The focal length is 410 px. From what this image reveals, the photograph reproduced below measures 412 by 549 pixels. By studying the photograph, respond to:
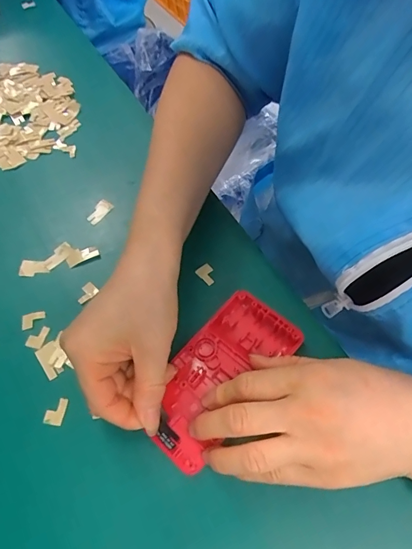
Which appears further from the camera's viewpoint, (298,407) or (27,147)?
(27,147)

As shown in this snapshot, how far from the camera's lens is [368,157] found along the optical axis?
9.46 inches

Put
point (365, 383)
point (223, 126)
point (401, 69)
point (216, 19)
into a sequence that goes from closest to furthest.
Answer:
1. point (401, 69)
2. point (365, 383)
3. point (216, 19)
4. point (223, 126)

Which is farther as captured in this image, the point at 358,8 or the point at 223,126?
the point at 223,126

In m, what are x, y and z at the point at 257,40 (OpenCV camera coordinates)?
(0.036, -0.164, 0.286)

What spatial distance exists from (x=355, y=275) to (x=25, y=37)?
0.696 meters

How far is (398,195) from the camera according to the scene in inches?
8.74

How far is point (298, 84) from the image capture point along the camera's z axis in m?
0.262

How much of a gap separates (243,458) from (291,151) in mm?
204

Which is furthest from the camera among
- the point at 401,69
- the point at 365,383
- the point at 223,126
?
the point at 223,126

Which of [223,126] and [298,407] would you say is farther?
[223,126]

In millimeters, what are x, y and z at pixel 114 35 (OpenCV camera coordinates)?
(-195, -510, 869)

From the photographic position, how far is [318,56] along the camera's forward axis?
9.65 inches

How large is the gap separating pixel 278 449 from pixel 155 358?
87mm

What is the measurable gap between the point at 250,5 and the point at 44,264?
252 millimetres

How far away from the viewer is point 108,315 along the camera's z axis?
246 millimetres

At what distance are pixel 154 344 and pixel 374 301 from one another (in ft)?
0.429

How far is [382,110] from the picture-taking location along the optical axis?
8.84 inches

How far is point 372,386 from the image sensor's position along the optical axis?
0.752 ft

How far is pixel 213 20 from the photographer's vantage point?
306 millimetres

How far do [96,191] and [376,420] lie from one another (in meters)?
0.371

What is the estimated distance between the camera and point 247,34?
286 millimetres

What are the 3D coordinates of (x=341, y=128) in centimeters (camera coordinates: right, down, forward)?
(8.2, -8.8, 24.7)
